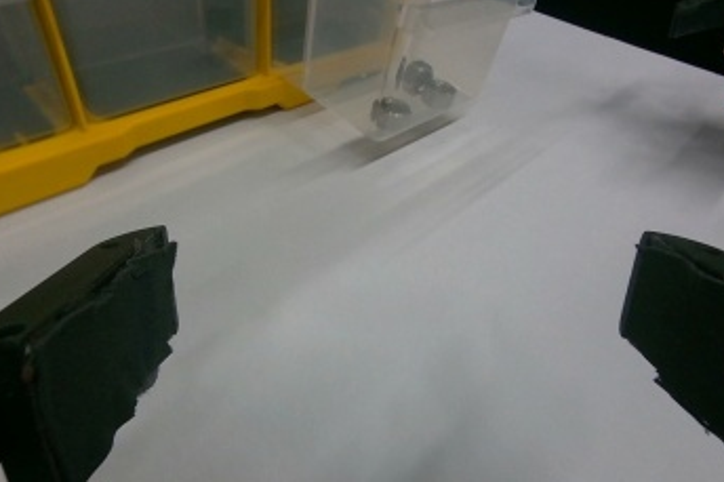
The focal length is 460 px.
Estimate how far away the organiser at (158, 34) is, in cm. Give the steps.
Physical span ≈ 10.9 cm
Edge pixels: (68, 47), (253, 47)
Span in pixels = 253 - 68 = 185 px
Depth = focal length * physical span / span in pixels = 460 * 10.9 / 185 = 27.1 cm
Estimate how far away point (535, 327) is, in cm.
21.3
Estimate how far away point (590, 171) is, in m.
0.321
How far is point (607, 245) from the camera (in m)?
0.264
